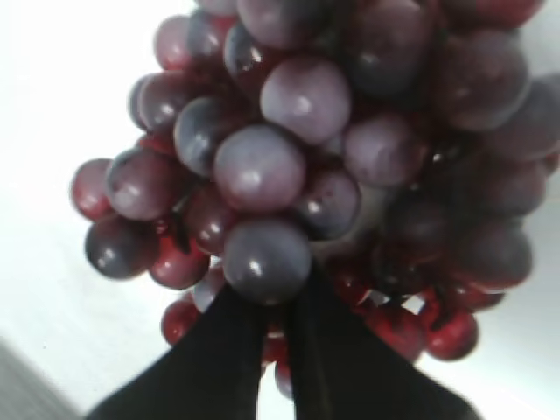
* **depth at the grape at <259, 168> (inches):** 3.5
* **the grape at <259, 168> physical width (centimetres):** 2.0
